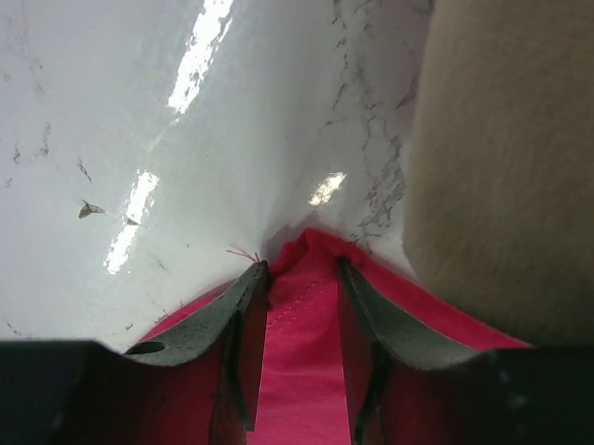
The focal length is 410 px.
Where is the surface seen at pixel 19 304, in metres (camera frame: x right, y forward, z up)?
(-0.130, 0.190, -0.038)

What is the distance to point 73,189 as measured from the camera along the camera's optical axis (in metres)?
0.138

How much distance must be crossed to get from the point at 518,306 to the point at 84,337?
21.2 cm

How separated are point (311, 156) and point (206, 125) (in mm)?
32

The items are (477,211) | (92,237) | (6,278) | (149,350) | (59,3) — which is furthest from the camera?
(6,278)

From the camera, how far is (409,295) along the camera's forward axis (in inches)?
5.97

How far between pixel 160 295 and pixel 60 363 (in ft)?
0.484

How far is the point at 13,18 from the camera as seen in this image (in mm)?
101

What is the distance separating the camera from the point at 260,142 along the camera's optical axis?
0.118 m

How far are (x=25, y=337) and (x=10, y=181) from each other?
113 mm

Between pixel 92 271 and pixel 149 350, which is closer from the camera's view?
pixel 149 350

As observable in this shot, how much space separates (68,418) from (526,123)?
49mm

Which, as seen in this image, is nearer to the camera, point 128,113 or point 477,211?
point 477,211

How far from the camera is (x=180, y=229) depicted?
0.478 ft

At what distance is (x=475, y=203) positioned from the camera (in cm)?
4.7

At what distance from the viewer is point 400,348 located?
0.240 feet

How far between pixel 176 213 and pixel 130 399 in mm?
107

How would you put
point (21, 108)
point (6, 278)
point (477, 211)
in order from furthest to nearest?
1. point (6, 278)
2. point (21, 108)
3. point (477, 211)

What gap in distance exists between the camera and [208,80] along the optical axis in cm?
10.7

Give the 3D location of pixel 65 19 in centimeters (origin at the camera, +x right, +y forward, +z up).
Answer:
(-5.7, 9.9, 5.0)

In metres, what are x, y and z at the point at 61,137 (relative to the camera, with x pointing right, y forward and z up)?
(-0.072, 0.124, 0.026)

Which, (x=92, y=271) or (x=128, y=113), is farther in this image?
(x=92, y=271)

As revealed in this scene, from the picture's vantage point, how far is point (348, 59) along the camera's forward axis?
3.91 inches
